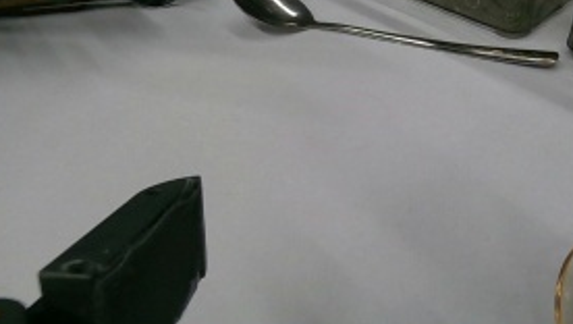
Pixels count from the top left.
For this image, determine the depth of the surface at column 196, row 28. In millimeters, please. ~292mm.
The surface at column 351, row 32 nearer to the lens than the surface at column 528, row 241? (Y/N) N.
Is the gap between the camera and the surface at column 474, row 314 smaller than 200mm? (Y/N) Y.
